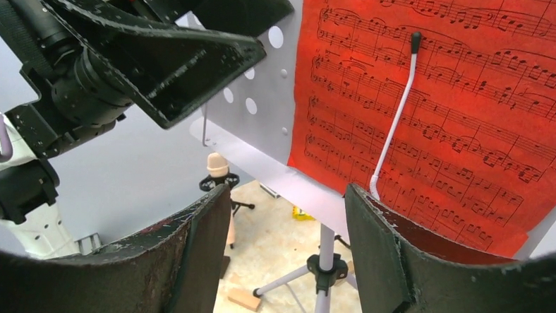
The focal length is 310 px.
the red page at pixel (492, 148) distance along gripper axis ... 3.7cm
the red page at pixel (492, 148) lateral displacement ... 12.3cm to the right
